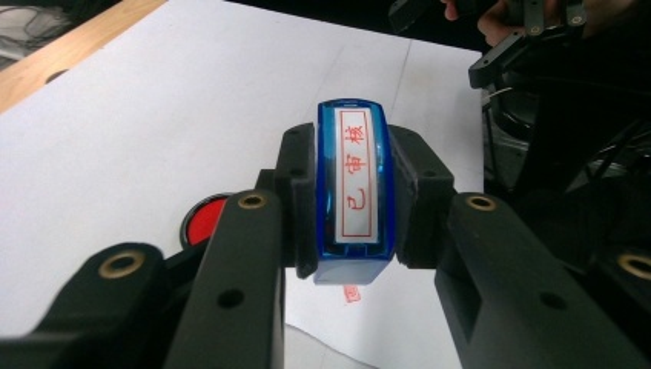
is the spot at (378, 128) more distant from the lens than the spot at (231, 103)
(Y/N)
N
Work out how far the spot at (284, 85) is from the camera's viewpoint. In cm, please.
~41.3 cm
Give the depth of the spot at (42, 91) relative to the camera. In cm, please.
~37.4 cm
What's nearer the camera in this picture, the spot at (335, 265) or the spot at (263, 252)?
the spot at (263, 252)
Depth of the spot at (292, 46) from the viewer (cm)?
~47.1 cm
